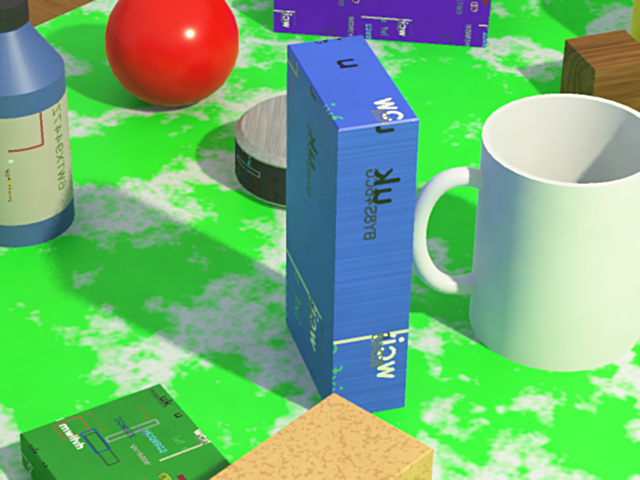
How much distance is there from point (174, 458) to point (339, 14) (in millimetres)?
465

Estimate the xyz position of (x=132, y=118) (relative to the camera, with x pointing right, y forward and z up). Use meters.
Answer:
(-0.117, 1.169, 0.076)

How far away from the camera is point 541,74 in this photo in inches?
48.20

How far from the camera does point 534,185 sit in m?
0.907

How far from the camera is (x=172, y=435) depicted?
884 mm

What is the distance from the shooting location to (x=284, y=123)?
109.8 centimetres

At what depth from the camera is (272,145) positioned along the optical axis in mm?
1077

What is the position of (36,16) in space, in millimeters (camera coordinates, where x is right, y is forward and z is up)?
(-432, 2858, 341)

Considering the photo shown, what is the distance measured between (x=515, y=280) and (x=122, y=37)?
329mm

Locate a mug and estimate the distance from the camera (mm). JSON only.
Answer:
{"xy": [549, 232], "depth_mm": 917}

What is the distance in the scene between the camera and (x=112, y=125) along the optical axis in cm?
116.2

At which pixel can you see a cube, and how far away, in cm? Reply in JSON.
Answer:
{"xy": [603, 67], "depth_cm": 114.6}

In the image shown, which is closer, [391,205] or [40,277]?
[391,205]

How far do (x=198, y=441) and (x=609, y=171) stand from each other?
26.9 centimetres

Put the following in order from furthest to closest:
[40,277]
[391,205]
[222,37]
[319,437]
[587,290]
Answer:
1. [222,37]
2. [40,277]
3. [587,290]
4. [391,205]
5. [319,437]

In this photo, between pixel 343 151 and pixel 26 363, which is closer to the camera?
pixel 343 151

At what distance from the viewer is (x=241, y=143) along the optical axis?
1.084m

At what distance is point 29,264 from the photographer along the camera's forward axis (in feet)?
3.397

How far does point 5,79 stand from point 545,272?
30.3cm
